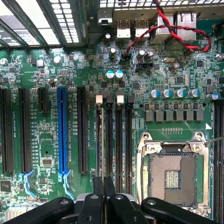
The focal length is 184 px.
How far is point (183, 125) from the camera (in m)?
0.195
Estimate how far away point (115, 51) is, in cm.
18.3
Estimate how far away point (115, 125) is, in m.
0.196
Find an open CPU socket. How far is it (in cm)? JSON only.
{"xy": [172, 177], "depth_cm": 19.6}
